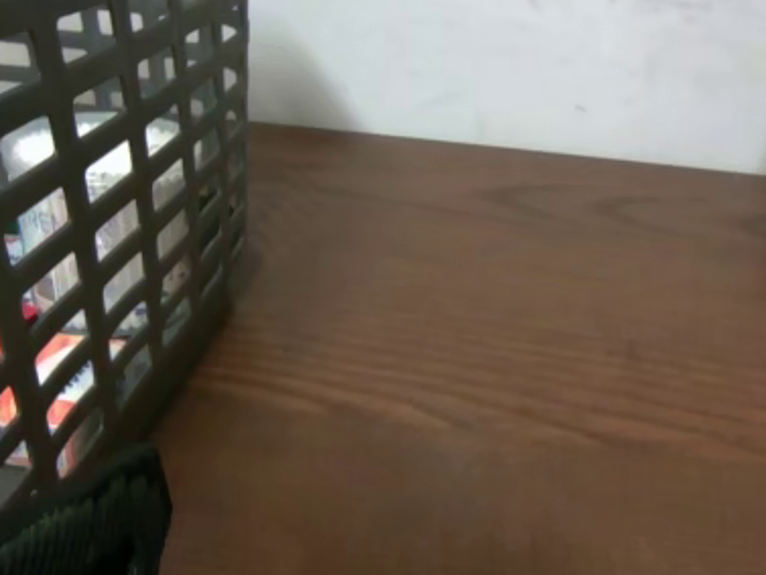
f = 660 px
need to line up on the grey basket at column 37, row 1, how much each way
(Unit: metres) Positive means right and up. [-0.116, 0.055]
